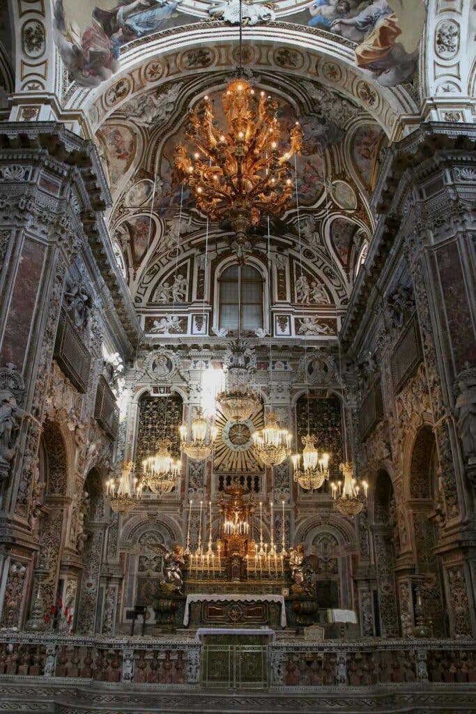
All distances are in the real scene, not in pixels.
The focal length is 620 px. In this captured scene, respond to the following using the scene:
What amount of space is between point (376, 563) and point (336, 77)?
36.9 feet

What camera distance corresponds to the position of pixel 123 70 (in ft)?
41.7

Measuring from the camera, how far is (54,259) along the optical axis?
35.6 feet

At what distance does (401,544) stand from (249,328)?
27.8 ft

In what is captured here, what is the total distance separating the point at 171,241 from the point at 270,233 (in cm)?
309

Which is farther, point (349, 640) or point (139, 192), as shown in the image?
point (139, 192)

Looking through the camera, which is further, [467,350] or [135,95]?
[135,95]

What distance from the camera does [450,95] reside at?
11477 mm

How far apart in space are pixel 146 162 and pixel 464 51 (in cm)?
789

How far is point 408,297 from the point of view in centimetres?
1255

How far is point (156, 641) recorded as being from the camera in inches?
292

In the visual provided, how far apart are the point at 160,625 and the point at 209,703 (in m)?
7.72

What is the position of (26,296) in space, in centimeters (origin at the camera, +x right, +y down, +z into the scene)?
(-346, -99, 1019)

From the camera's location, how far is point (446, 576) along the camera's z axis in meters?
9.33

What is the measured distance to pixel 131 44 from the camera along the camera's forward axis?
12797 mm

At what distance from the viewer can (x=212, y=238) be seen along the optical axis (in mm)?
19547

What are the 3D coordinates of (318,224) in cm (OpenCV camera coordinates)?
(236, -392, 1836)

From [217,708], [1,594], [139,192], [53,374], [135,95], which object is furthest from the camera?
[139,192]

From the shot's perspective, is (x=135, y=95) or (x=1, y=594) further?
(x=135, y=95)

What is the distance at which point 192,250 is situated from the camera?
776 inches

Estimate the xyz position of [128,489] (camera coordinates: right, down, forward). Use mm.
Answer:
(-2098, 2533, 11938)

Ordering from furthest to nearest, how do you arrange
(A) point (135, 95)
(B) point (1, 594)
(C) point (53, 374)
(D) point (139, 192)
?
(D) point (139, 192) > (A) point (135, 95) > (C) point (53, 374) > (B) point (1, 594)

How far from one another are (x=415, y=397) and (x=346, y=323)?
5.47 m
